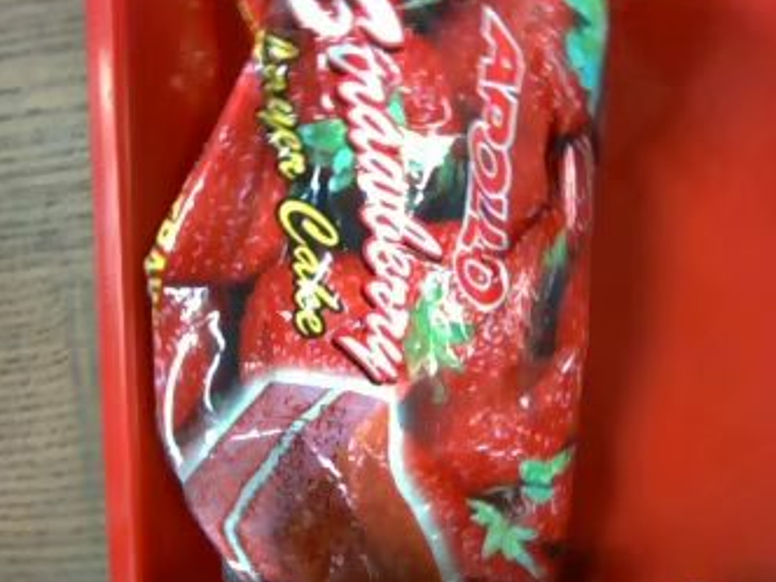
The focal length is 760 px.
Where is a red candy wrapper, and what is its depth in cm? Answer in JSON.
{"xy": [368, 265], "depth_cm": 7.9}
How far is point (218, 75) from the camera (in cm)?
10.0
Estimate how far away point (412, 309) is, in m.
0.079
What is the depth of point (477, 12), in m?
0.078
